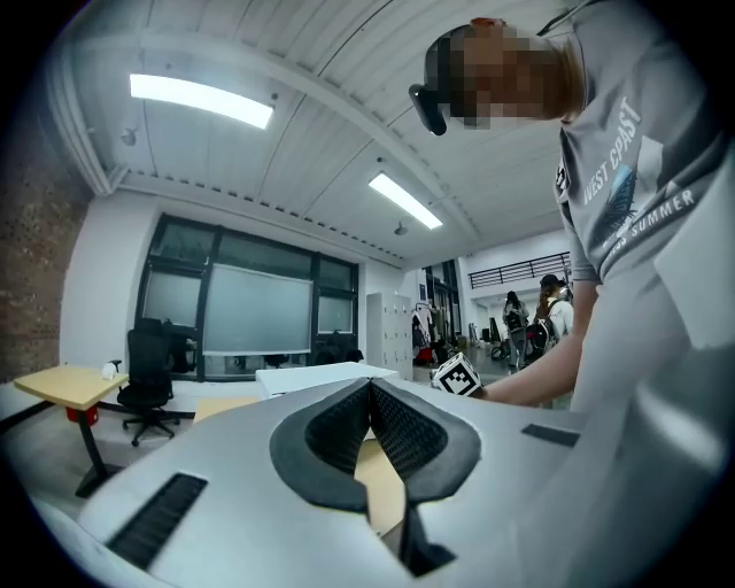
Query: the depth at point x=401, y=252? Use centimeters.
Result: Approximately 394 centimeters
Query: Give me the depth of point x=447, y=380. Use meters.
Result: Approximately 0.28 meters
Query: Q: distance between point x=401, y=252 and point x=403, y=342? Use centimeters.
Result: Approximately 205 centimeters
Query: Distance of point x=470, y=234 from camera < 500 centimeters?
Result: Yes
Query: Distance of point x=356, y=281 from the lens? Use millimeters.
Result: Approximately 3700 millimeters
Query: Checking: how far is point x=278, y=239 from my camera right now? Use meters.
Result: Approximately 2.65 meters
